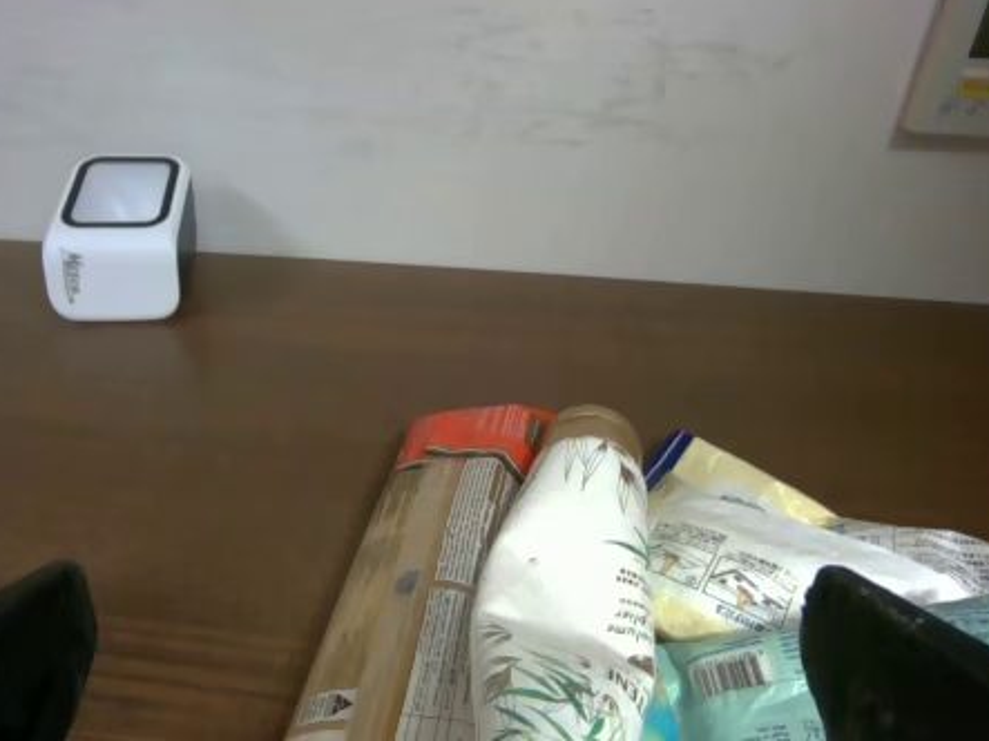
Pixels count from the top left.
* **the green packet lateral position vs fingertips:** right 9.6 cm
